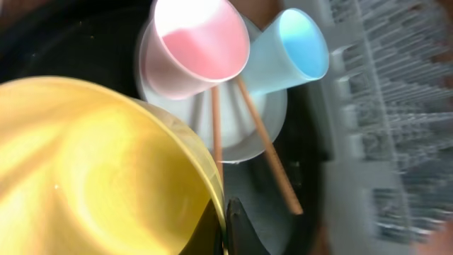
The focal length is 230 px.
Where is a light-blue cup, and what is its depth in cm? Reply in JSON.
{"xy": [288, 59], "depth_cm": 21.1}
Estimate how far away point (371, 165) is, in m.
0.289
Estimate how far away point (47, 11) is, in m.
0.180
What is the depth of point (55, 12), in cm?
18.4
